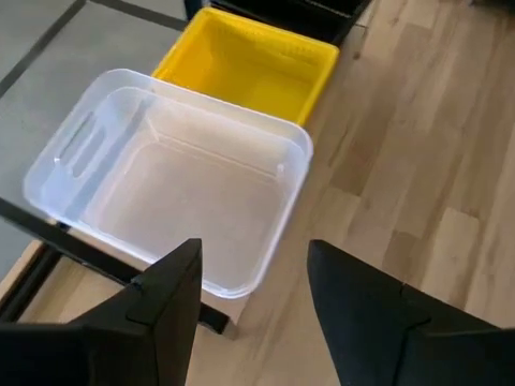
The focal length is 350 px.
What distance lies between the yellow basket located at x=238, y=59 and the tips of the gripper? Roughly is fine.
14 inches

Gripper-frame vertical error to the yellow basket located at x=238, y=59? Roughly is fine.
up by 3 inches

